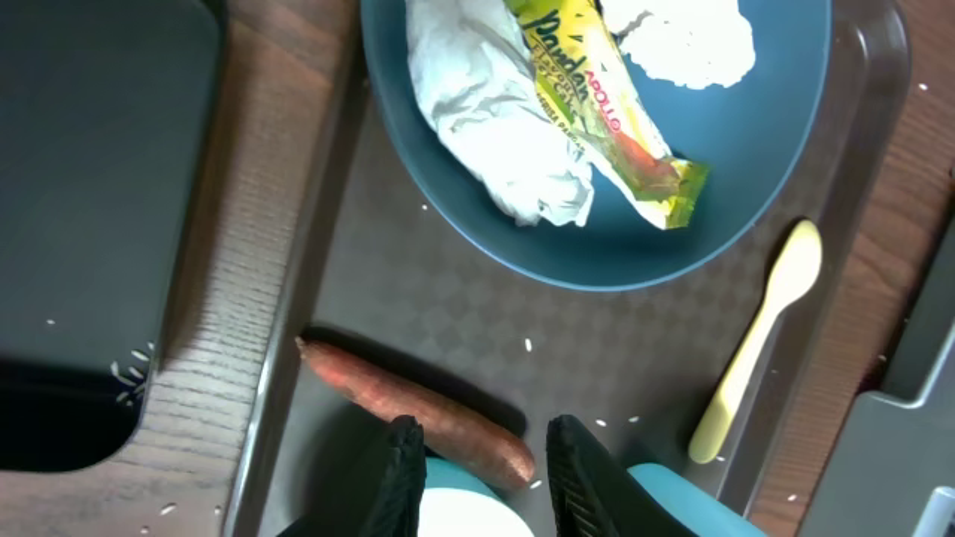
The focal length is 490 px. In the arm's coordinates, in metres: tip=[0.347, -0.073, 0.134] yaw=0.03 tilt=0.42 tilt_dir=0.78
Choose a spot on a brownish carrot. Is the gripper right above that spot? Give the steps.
Brownish carrot: at (466, 437)
Where the gripper would land: (386, 291)
Gap right in the picture ≈ 0.032 m
Gap up in the picture ≈ -0.068 m
Picture right, in the arm's axes = (cos(yaw), sin(yaw)) = (cos(0.03), sin(0.03)) = (1.000, 0.030)
Picture up, in the arm's axes = (-sin(yaw), cos(yaw)) = (-0.030, 1.000)
Move = gap right × picture right + gap up × picture up = 0.032 × (1.000, 0.030) + (-0.068) × (-0.030, 1.000) = (0.034, -0.067) m
Target = tip + move = (0.347, -0.073) + (0.034, -0.067) = (0.381, -0.140) m
Distance to move = √(0.034² + (-0.067)²) = 0.075 m
Lined up (within 0.02 m)? 0.075 ≥ 0.02, so no
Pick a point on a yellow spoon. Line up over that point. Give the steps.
Yellow spoon: at (794, 273)
Where the gripper would land: (386, 291)
Gap right in the picture ≈ 0.237 m
Gap up in the picture ≈ -0.002 m
Picture right, in the arm's axes = (cos(yaw), sin(yaw)) = (cos(0.03), sin(0.03)) = (1.000, 0.030)
Picture up, in the arm's axes = (-sin(yaw), cos(yaw)) = (-0.030, 1.000)
Move = gap right × picture right + gap up × picture up = 0.237 × (1.000, 0.030) + (-0.002) × (-0.030, 1.000) = (0.237, 0.005) m
Target = tip + move = (0.347, -0.073) + (0.237, 0.005) = (0.584, -0.068) m
Distance to move = √(0.237² + 0.005²) = 0.237 m
Lined up already (within 0.02 m)? 0.237 ≥ 0.02, so no
